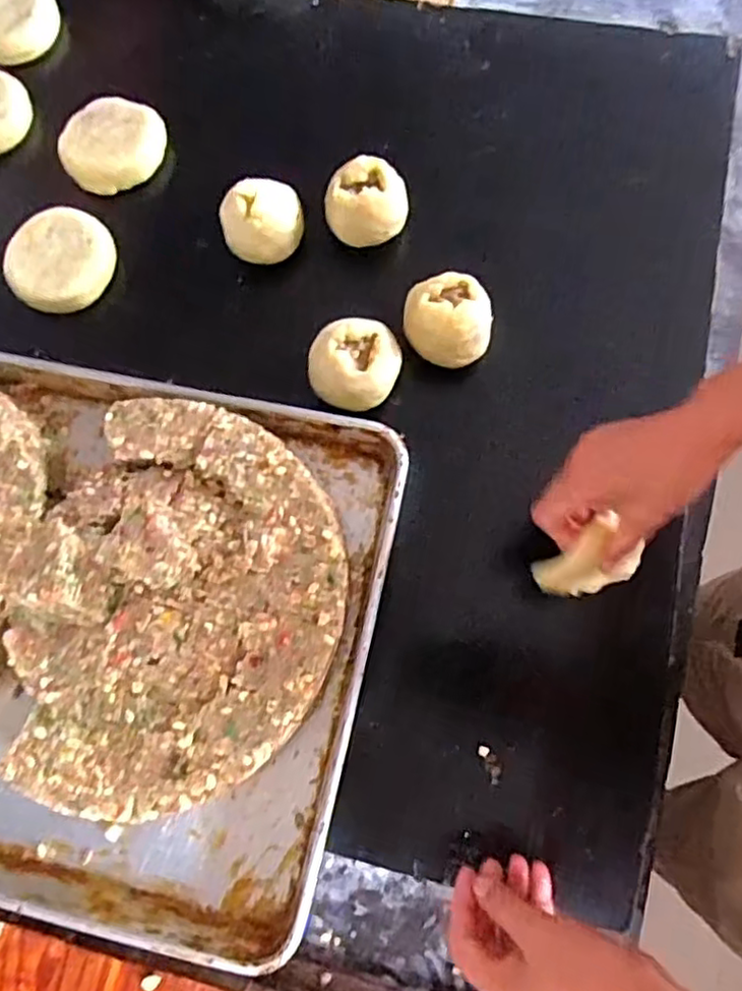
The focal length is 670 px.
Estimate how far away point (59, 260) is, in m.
0.64
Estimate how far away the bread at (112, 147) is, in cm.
68.2
